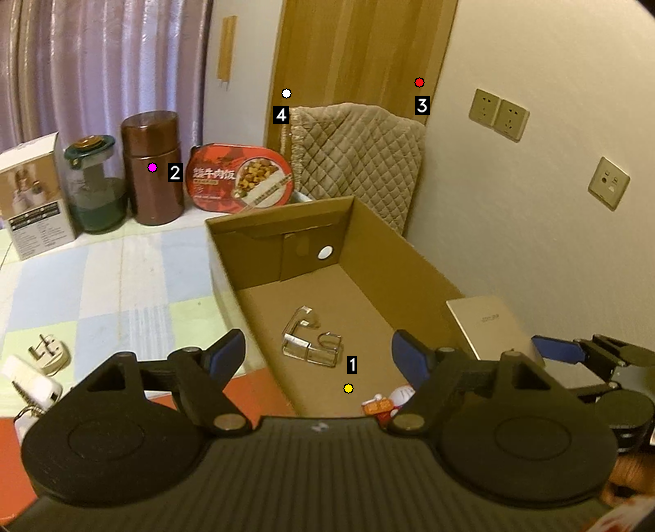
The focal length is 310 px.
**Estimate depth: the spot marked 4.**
Relative to the camera, the spot marked 4 sits at a depth of 59.3 cm.

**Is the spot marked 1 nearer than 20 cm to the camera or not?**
No.

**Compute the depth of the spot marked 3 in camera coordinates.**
The camera is separated from the spot marked 3 by 73.5 cm.

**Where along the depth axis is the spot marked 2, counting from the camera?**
The distance from the camera to the spot marked 2 comes out to 45.5 cm.

